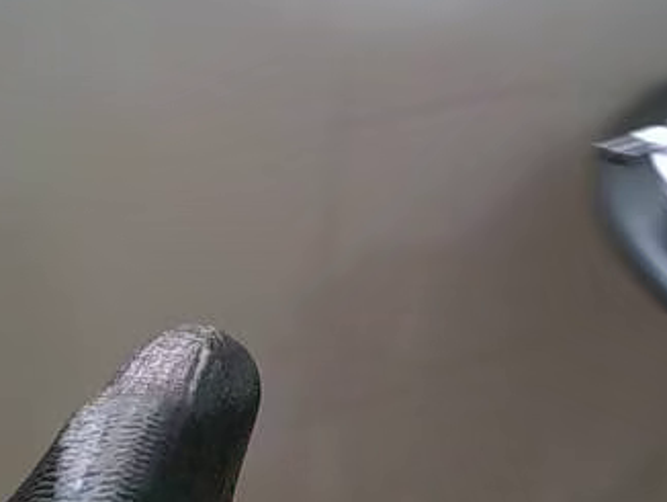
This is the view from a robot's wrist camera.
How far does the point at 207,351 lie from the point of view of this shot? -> 9.1 cm.
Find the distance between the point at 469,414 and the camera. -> 76.4 cm.
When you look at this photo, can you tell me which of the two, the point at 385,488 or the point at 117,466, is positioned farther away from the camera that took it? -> The point at 385,488.
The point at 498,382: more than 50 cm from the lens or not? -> Yes.
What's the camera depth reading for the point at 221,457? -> 8.7 cm.
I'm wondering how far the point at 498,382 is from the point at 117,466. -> 71.9 cm.
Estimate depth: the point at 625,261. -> 40.7 cm.
